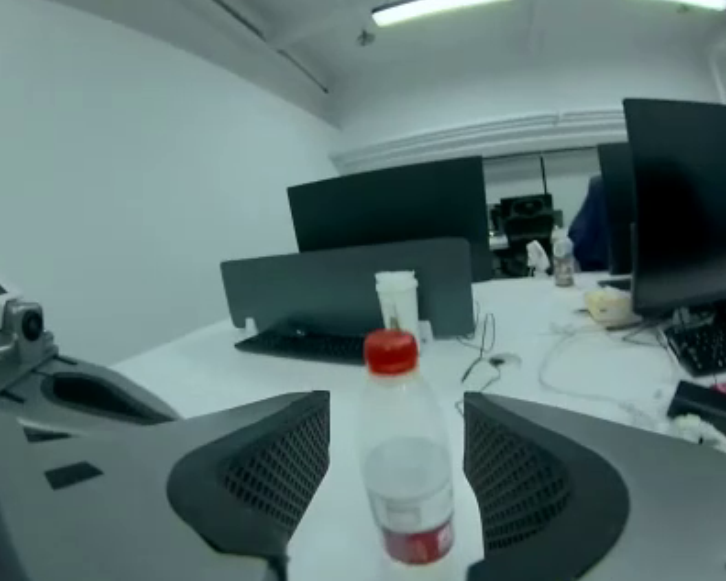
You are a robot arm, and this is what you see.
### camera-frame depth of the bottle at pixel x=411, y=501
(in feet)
0.5 feet.

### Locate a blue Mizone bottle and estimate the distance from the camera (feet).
I don't see the blue Mizone bottle anywhere in the frame.

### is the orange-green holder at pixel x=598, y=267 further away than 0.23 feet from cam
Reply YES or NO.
I can't see the orange-green holder here.

